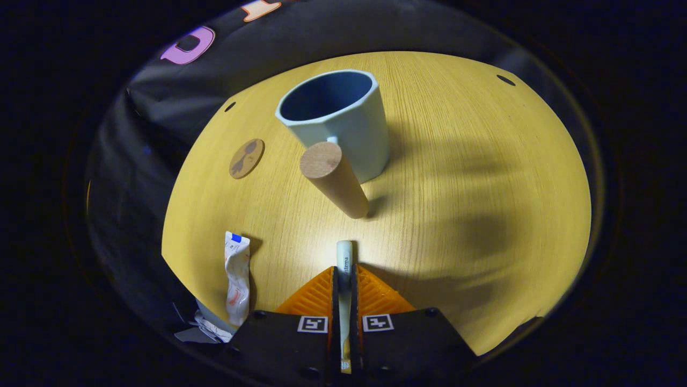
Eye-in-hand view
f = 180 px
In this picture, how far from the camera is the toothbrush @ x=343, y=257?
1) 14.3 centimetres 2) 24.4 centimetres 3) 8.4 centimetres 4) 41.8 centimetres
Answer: 1) 14.3 centimetres
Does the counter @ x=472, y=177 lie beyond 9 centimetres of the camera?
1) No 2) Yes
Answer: 2) Yes
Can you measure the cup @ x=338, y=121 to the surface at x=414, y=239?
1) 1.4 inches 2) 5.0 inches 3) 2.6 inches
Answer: 2) 5.0 inches
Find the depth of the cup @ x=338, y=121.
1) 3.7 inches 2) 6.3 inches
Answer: 1) 3.7 inches
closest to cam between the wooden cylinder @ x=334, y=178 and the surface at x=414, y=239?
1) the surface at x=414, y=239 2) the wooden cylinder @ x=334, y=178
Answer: 2) the wooden cylinder @ x=334, y=178
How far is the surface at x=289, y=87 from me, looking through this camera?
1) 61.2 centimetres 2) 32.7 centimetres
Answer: 2) 32.7 centimetres
